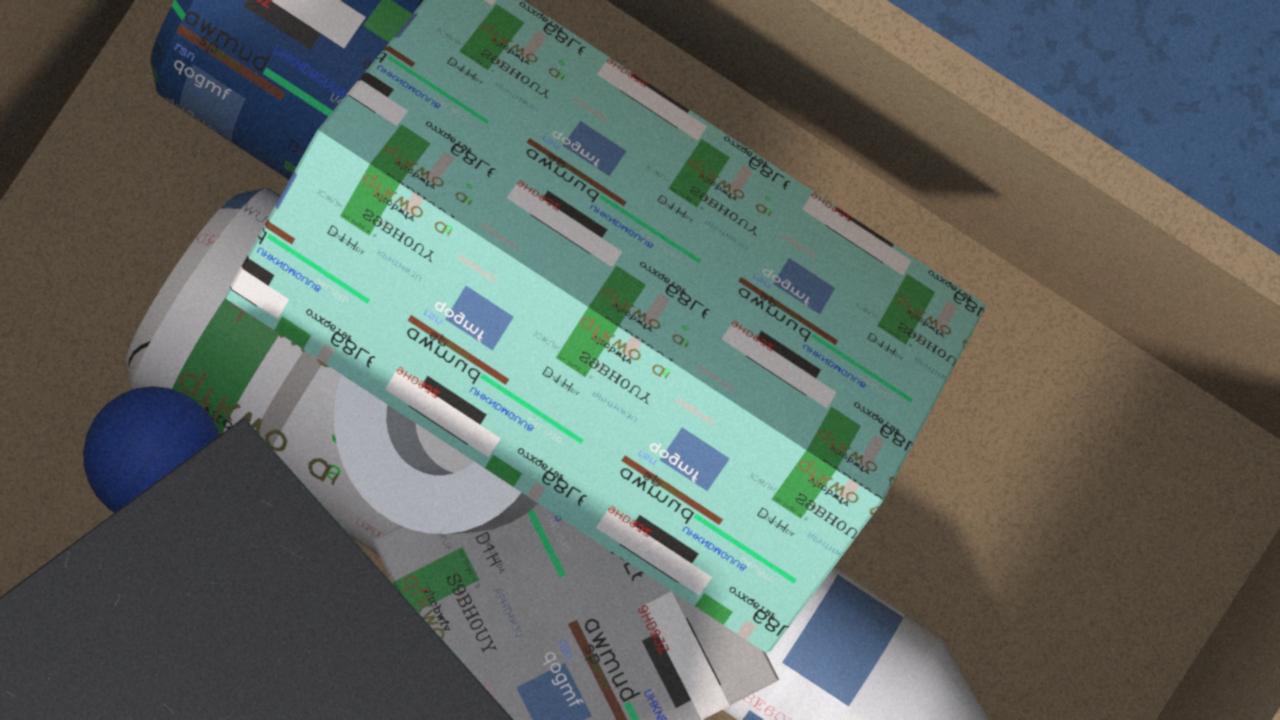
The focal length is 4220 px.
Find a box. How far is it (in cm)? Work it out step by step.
Position in the image: (609, 306)
Edges: (327, 118), (889, 487)
Size in the image = √((889 − 327)² + (487 − 118)²) = 672 px
Actual size ≈ 17.0 cm
Depth = focal length × actual size ÷ size in the image = 4220 × 17.0 ÷ 672 = 106.8 cm
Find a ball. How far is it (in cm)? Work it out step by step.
Position in the image: (142, 441)
Edges: (86, 476), (191, 398)
Size in the image = √((191 − 86)² + (476 − 398)²) = 131 px
Actual size ≈ 3.7 cm
Depth = focal length × actual size ÷ size in the image = 4220 × 3.7 ÷ 131 = 119.2 cm
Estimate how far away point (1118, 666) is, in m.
1.273
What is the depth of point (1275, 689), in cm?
108.2
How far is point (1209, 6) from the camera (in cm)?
129.1
